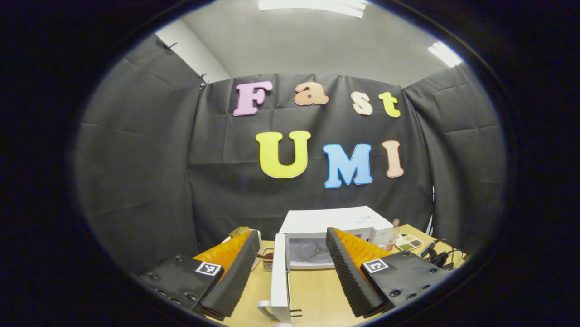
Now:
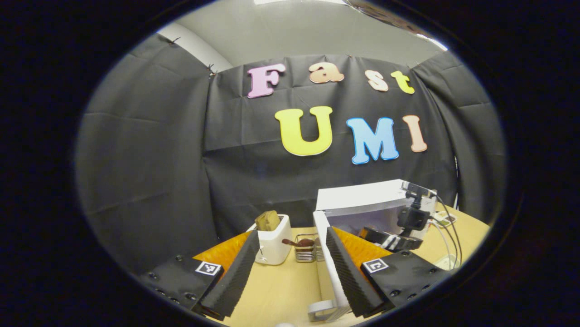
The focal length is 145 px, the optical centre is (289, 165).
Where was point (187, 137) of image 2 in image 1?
[174, 151]
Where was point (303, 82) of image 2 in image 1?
[287, 104]
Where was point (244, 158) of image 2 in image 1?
[224, 175]
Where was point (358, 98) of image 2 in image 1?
[339, 122]
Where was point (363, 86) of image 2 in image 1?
[347, 109]
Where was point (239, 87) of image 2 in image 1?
[226, 103]
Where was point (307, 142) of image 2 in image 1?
[283, 166]
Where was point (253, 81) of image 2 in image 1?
[239, 98]
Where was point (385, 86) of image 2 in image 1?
[369, 109]
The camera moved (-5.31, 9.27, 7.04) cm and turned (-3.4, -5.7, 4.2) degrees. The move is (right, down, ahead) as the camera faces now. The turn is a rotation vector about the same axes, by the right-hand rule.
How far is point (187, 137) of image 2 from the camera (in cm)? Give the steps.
Match in image 1: (174, 151)
Lens distortion: too large to triangulate
Estimated depth: about 67.9 cm
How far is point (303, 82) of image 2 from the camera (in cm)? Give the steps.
Match in image 1: (287, 104)
Lens distortion: too large to triangulate
Estimated depth: about 85.0 cm
